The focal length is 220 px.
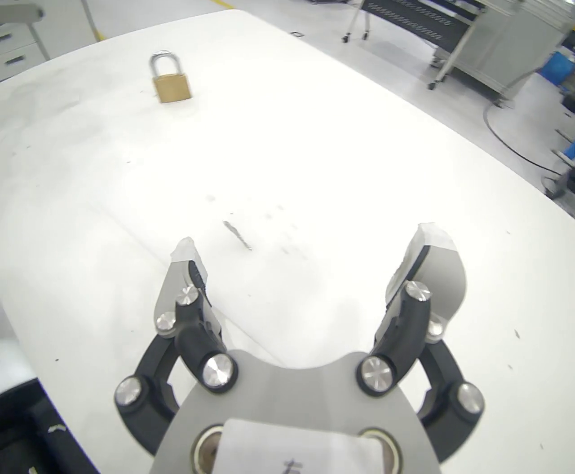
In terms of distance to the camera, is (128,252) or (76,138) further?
(76,138)

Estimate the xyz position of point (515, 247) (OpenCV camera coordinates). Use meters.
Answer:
(0.292, 0.025, 0.262)

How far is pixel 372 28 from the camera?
2.815 m

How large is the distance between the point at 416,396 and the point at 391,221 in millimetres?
168

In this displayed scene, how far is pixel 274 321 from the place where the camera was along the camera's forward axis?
0.180 m

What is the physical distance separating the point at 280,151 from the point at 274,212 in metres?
0.097

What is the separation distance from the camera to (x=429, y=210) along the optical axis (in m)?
0.268

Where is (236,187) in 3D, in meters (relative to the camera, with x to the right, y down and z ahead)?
(-0.060, -0.046, 0.240)

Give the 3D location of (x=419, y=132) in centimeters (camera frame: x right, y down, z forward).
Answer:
(21.7, -16.2, 35.2)

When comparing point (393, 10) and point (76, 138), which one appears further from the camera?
point (393, 10)

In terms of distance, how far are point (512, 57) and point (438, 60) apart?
816mm

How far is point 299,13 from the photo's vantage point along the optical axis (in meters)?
2.658

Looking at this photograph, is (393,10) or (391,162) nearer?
(391,162)

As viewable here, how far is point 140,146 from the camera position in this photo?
0.251 m

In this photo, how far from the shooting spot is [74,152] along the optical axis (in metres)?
0.234

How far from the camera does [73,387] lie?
0.462 feet

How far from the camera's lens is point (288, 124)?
30.9 cm

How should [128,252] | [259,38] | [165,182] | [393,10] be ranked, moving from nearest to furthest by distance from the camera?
[128,252], [165,182], [259,38], [393,10]

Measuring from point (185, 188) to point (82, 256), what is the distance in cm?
11.4

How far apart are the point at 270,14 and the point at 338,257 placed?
349.5cm

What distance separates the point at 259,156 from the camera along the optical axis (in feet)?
0.882

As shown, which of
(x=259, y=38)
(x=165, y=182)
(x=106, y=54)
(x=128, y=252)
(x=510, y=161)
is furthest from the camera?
(x=510, y=161)

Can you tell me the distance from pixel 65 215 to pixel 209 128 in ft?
0.619
